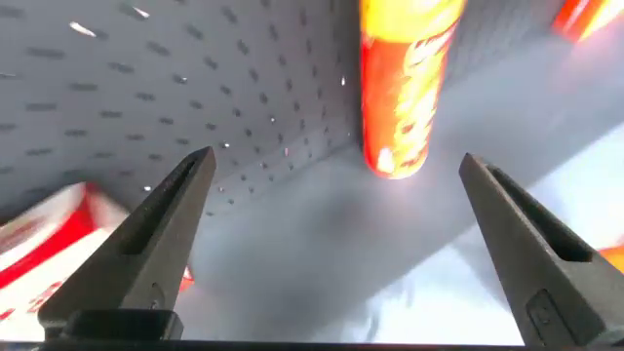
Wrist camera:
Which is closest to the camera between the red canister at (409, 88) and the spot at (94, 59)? Of the two, the red canister at (409, 88) and the spot at (94, 59), the one nearest the camera is the spot at (94, 59).
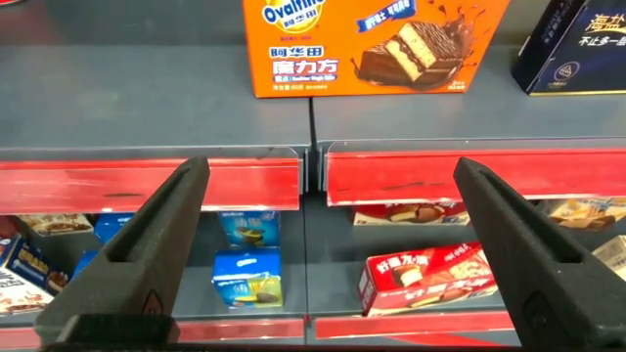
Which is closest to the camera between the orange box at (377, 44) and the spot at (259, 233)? Of the two, the orange box at (377, 44) and the spot at (259, 233), the one nearest the camera is the orange box at (377, 44).
